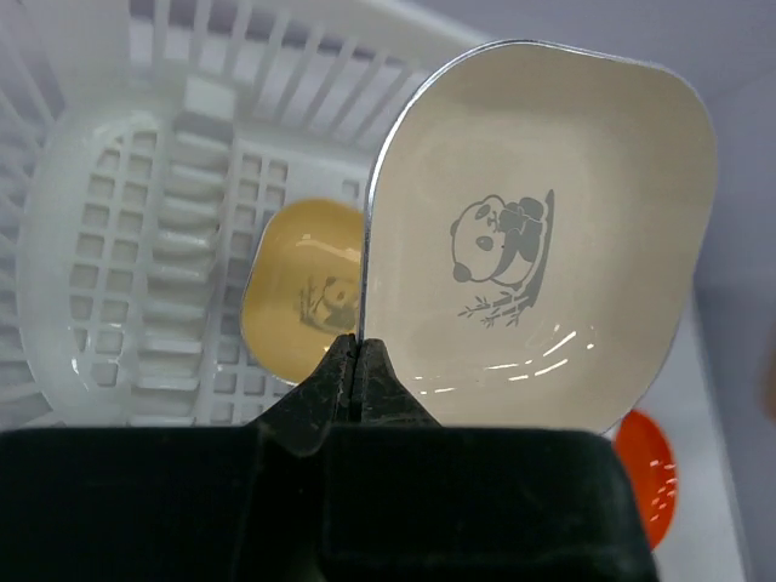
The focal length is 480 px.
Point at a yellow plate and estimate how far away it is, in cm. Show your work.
Position in the image: (300, 302)
Opposite edges: (280, 377), (332, 202)
Size in pixels = sqrt((332 - 280)**2 + (377 - 202)**2) = 183 px
Physical size ~ 13.2 cm
Depth = focal length * physical size / size in pixels = 480 * 13.2 / 183 = 34.6 cm
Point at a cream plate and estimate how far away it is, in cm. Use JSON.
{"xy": [546, 172], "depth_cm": 18.8}
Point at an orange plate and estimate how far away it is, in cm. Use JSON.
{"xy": [643, 448], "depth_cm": 52.8}
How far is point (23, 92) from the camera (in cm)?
27.1
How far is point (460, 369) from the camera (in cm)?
20.1
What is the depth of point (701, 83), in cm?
59.4
